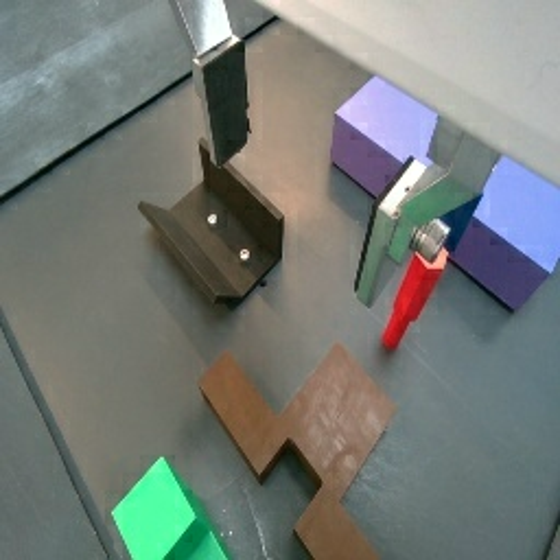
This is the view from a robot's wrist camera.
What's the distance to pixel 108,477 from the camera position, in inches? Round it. 11 in
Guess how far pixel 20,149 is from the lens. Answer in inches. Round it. 16 in
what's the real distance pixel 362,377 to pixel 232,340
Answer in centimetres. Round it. 12 cm
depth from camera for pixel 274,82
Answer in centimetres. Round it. 49 cm
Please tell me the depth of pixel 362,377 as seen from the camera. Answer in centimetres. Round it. 27 cm
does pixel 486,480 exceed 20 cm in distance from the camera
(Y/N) Y
